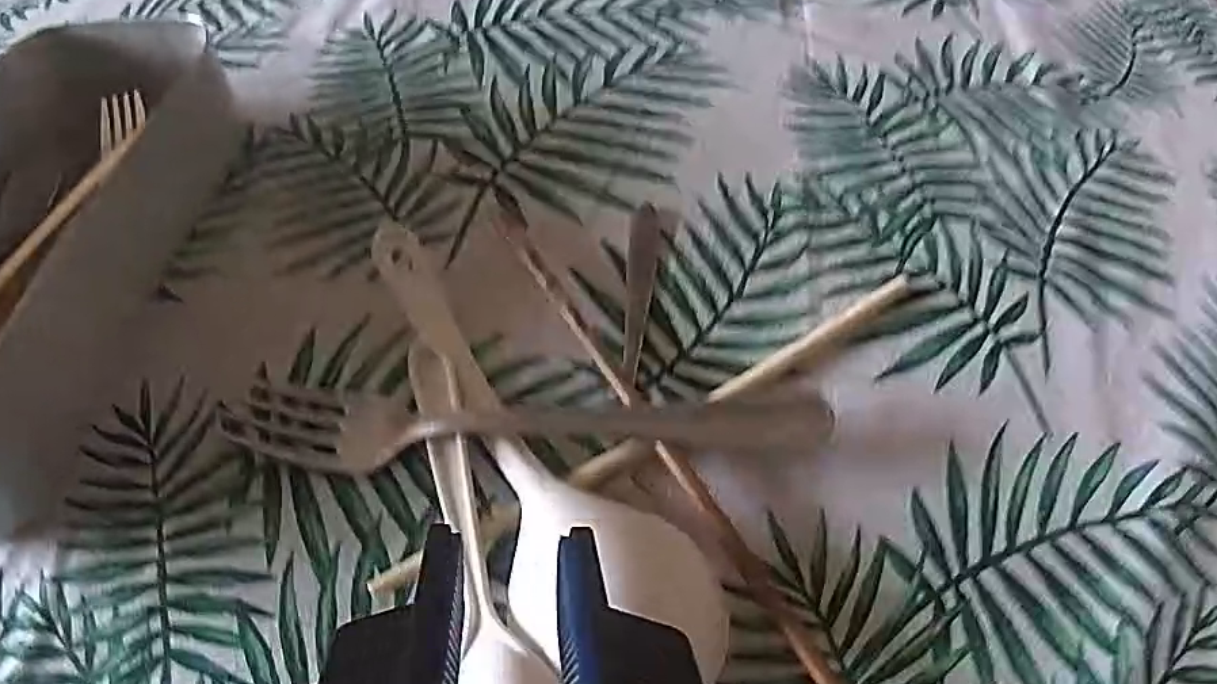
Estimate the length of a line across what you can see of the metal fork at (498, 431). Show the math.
Actual span ≈ 18.5 cm
Edge pixels: (219, 424), (822, 441)
Span in the image = √((822 - 219)² + (441 - 424)²) = 603 px
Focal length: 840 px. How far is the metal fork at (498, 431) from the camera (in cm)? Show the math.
Depth = focal length × actual span / span in the image = 840 × 18.5 / 603 = 25.8 cm
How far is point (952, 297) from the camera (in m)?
0.253
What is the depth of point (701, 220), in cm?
28.1
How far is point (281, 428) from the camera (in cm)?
25.2
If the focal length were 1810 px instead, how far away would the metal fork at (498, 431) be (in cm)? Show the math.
Depth = focal length × actual span / span in the image = 1810 × 18.5 / 603 = 55.5 cm
